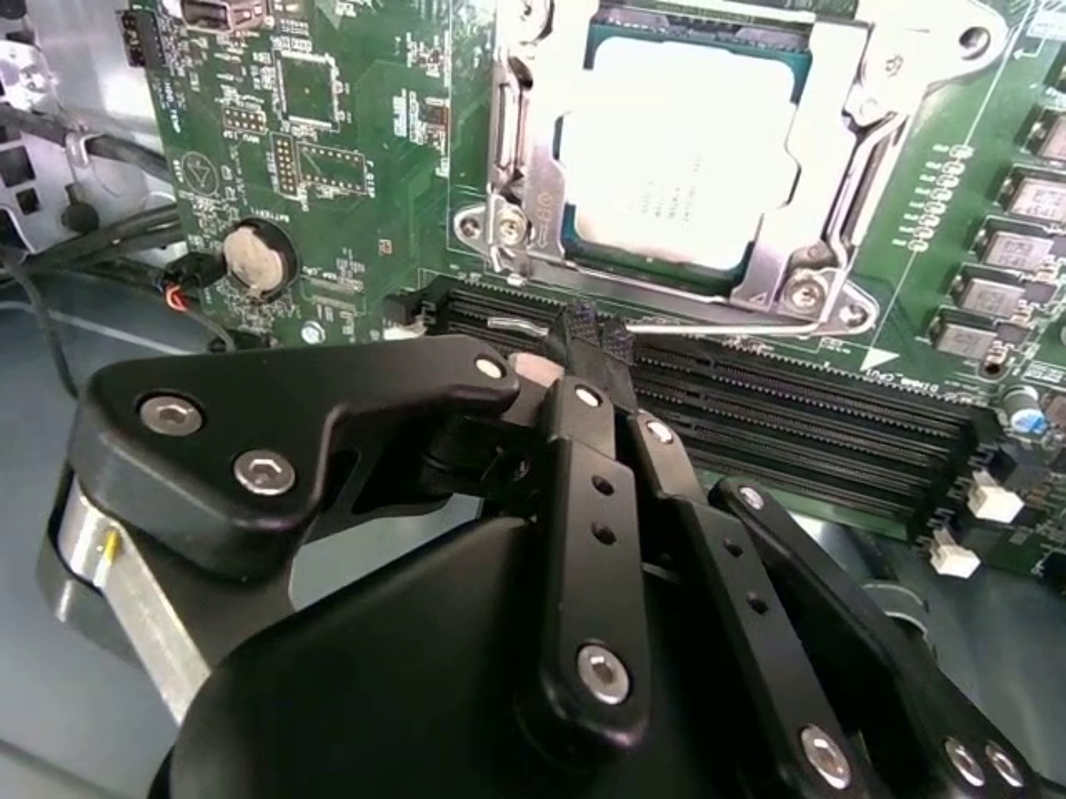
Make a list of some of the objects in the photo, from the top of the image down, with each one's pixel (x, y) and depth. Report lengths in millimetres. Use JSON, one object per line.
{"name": "metal CPU socket bracket", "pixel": [868, 77], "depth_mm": 120}
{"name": "black cable", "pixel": [47, 127], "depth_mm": 209}
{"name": "green motherboard", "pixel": [357, 130], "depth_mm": 165}
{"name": "black cable", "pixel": [157, 238], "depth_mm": 219}
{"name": "black cable", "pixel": [119, 270], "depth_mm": 245}
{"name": "black cable", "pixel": [57, 357], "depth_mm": 207}
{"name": "black cable", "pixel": [878, 565], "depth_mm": 178}

